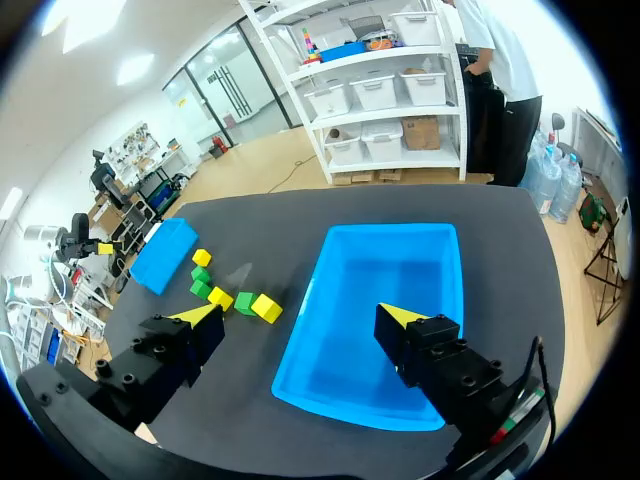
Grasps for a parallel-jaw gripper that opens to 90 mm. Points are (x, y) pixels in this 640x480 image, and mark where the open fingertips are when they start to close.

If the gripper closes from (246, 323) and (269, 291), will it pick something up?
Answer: Yes

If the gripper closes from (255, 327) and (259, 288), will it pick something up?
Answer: Yes

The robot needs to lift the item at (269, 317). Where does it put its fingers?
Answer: [[254, 322], [267, 293]]

